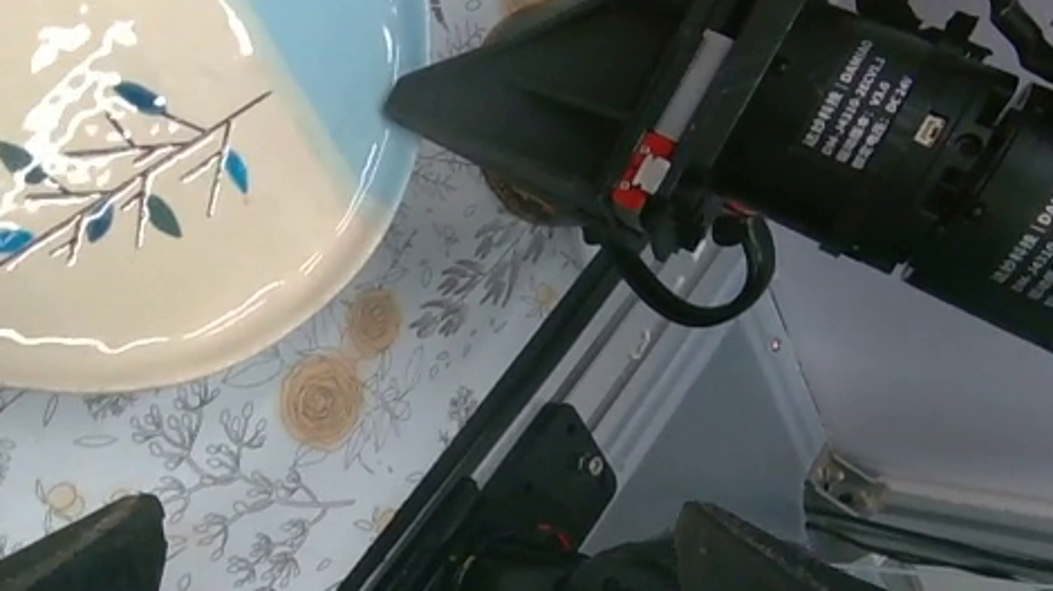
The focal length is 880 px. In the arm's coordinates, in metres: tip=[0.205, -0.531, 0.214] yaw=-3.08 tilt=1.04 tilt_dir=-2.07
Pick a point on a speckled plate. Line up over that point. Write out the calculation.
Speckled plate: at (63, 137)
Where the gripper would land: (44, 439)
Offset right in the picture ~ -0.014 m, after correcting for the viewing angle (in raw pixels, the point is right of the landing spot)
Offset up in the picture ~ 0.085 m
Picture right, in the arm's axes = (cos(yaw), sin(yaw)) = (cos(-3.08), sin(-3.08)) = (-0.998, -0.062)
Picture up, in the arm's axes = (-sin(yaw), cos(yaw)) = (0.062, -0.998)
Move = offset right * picture right + offset up * picture up = -0.014 * (-0.998, -0.062) + 0.085 * (0.062, -0.998) = (0.019, -0.084) m
Goal = tip + move = (0.205, -0.531) + (0.019, -0.084) = (0.224, -0.615) m
Distance to move = sqrt(0.019**2 + (-0.084)**2) = 0.086 m
Already lined up (within 0.02 m)? 0.086 >= 0.02, so no
